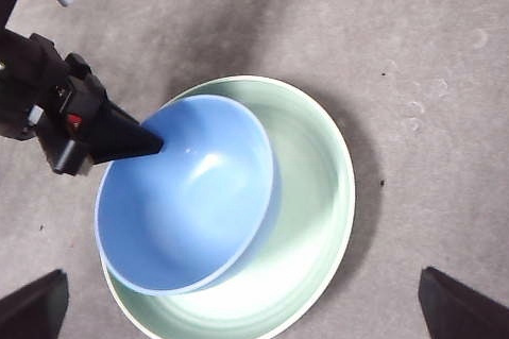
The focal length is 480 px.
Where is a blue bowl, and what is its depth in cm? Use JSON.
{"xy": [186, 212], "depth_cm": 35.5}
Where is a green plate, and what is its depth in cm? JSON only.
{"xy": [233, 316], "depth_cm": 33.0}
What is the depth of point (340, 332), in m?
0.298
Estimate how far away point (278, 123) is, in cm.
36.7
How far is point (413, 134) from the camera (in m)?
0.321
